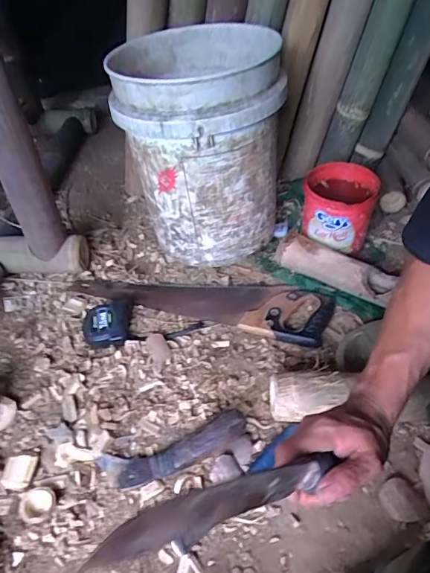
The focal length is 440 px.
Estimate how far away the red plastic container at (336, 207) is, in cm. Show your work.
Endpoints: (342, 161), (342, 252)
Physical size: about 18.7 cm
Apparent size = 252 - 161 = 91 px
Depth = focal length * physical size / apparent size = 440 * 18.7 / 91 = 90.4 cm
